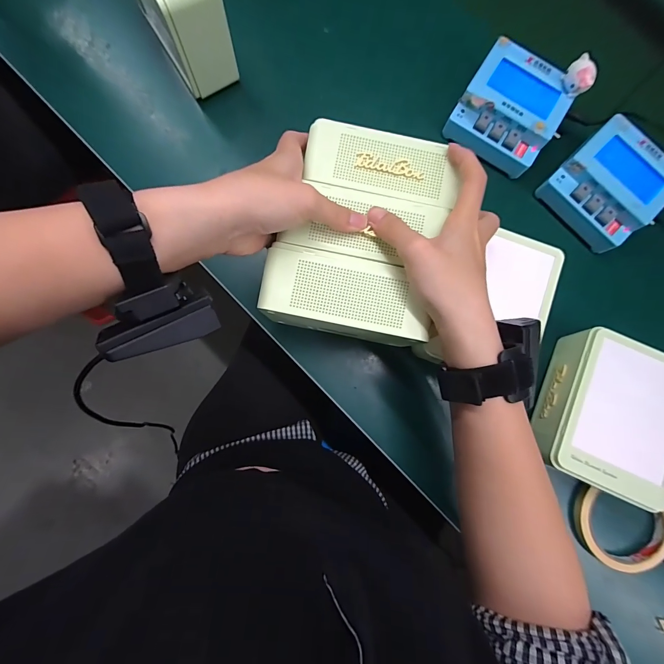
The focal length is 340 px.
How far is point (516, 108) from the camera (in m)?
0.341
